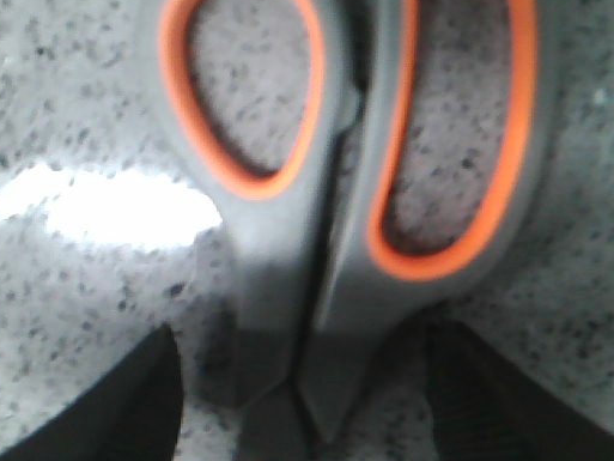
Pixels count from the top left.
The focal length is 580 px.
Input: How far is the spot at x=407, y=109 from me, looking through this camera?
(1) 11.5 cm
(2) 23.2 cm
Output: 1
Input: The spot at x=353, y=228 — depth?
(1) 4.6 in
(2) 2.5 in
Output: 1
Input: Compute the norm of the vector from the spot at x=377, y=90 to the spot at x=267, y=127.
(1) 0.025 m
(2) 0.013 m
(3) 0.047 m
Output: 1
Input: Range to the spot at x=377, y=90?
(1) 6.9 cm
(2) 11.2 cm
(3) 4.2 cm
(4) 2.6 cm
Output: 2
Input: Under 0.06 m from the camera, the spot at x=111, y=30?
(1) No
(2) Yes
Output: 1
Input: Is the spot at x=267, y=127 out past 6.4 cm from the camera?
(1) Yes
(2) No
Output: 1
